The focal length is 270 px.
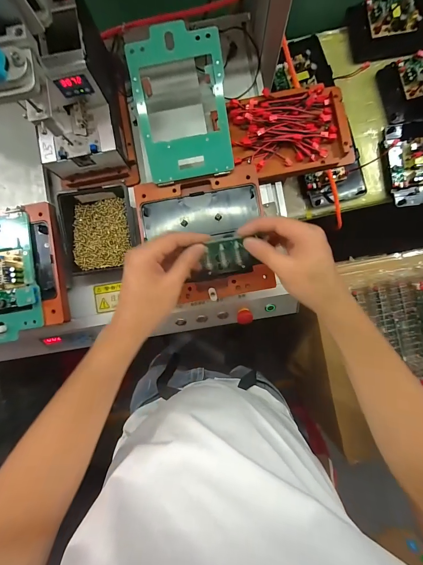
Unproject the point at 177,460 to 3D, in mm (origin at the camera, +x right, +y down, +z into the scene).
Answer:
(-37, 196, 299)

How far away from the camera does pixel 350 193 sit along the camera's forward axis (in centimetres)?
62.1

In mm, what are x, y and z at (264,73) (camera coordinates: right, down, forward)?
(97, -382, 496)

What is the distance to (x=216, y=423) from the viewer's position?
0.337 m

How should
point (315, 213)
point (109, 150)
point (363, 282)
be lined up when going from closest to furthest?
point (109, 150) < point (363, 282) < point (315, 213)

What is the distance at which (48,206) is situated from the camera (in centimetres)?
44.0

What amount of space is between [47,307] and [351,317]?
1.446 feet

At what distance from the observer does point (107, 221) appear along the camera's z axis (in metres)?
0.468

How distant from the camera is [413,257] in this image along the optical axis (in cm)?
57.9

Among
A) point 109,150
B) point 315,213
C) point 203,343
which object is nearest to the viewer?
point 109,150

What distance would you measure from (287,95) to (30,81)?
0.392 meters

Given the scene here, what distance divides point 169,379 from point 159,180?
15.86 inches

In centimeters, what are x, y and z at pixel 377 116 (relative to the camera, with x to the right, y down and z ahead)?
(38.6, -38.4, 62.9)

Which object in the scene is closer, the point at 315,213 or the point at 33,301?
the point at 33,301

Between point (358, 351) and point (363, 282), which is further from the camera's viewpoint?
point (363, 282)

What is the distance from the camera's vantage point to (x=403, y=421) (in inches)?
12.07

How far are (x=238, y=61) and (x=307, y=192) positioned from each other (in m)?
0.288

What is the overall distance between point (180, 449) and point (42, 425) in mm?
157

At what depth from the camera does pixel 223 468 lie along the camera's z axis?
28.7 cm

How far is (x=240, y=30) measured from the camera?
0.498 m

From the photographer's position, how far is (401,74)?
60.1cm

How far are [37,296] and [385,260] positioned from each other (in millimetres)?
672

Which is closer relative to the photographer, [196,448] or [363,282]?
[196,448]
